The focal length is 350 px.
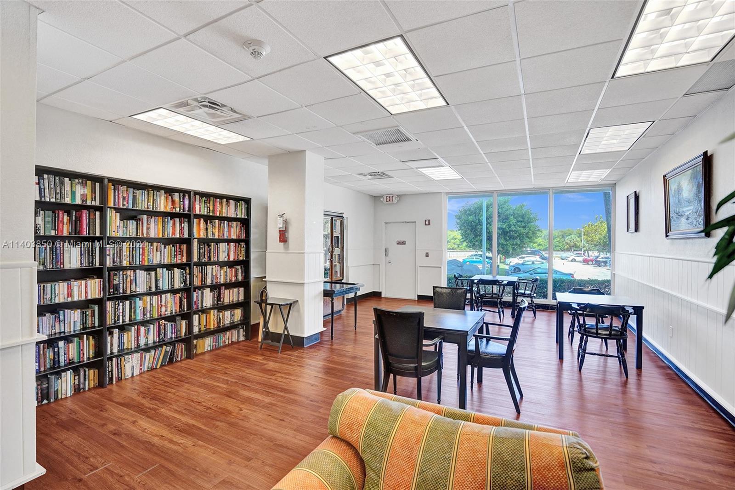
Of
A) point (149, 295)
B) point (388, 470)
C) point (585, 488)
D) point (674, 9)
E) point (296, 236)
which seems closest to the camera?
point (585, 488)

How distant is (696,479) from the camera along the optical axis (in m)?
2.32

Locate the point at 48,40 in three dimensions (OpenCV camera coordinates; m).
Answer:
(-2.15, -1.37, 2.38)

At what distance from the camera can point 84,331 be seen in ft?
12.1

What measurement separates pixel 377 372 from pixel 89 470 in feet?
7.33

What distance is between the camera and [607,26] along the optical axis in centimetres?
219

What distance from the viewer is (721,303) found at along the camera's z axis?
3.12 m

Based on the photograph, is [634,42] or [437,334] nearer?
[634,42]

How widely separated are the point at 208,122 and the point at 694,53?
4.38m

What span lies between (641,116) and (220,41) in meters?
4.05

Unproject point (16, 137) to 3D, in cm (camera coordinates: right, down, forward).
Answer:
(-200, -61, 201)

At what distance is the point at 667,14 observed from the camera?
6.96ft

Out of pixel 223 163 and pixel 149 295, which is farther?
pixel 223 163

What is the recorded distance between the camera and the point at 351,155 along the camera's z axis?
5.36 metres

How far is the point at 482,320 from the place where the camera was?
363 centimetres

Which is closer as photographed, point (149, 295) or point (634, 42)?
point (634, 42)

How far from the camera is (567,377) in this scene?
13.3 feet

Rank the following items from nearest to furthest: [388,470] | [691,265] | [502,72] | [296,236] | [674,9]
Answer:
[388,470]
[674,9]
[502,72]
[691,265]
[296,236]

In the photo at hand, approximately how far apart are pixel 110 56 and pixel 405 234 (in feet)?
25.6

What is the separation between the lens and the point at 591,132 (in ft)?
13.9

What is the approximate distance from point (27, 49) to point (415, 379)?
13.9 ft

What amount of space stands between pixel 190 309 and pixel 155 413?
1.76m

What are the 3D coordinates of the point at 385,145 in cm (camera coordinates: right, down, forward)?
(24, -135, 476)
